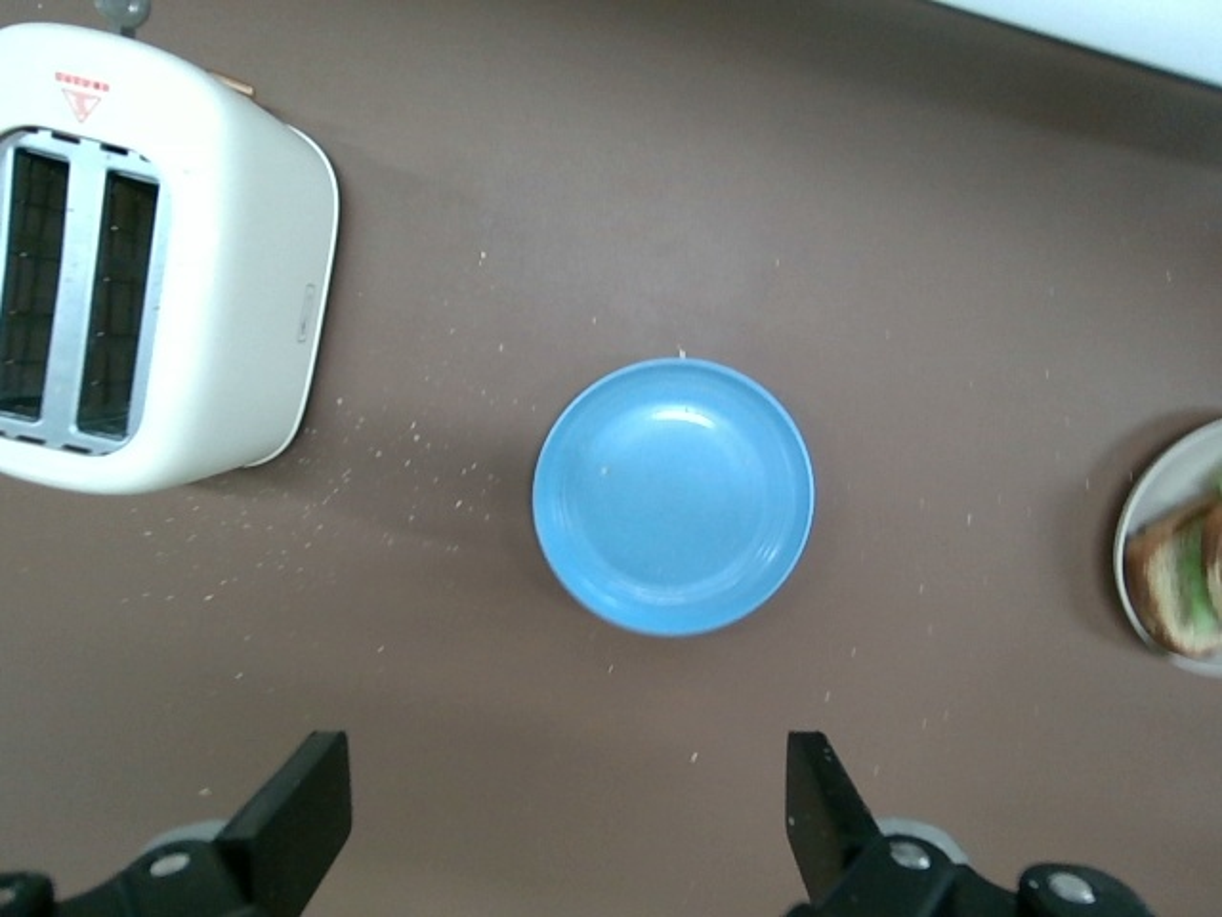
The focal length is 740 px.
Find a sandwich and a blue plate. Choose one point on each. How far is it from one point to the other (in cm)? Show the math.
Sandwich: pixel (1173, 558), depth: about 52.8 cm
Blue plate: pixel (673, 476), depth: about 53.7 cm
Gap in the image plane: about 36.5 cm
Depth gap = 53.7 - 52.8 = 0.9 cm
Total distance = sqrt(gap in the image plane^2 + depth gap^2) = sqrt(36.5^2 + 0.9^2) = 36.5 cm
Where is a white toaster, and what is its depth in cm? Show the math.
Pixel: (172, 214)
Edges: (168, 54), (168, 486)
Apparent size = 486 - 54 = 432 px
True size: about 20.8 cm
Depth = focal length * true size / apparent size = 740 * 20.8 / 432 = 35.6 cm
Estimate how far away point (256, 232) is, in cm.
38.5
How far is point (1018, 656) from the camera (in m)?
0.58
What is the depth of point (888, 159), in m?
0.51
